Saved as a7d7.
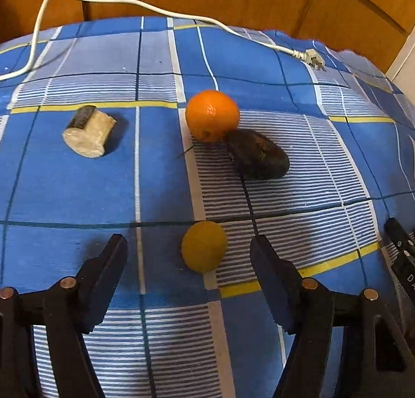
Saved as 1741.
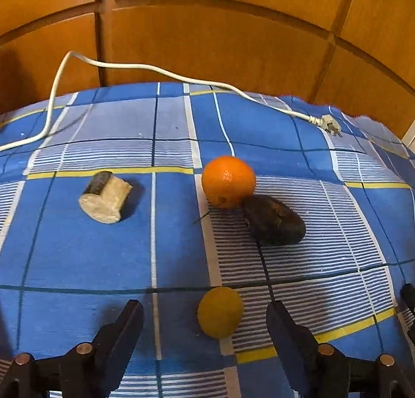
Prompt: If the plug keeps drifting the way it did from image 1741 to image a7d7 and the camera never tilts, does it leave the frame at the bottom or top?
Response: top

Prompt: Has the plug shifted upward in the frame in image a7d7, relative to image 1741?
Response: yes

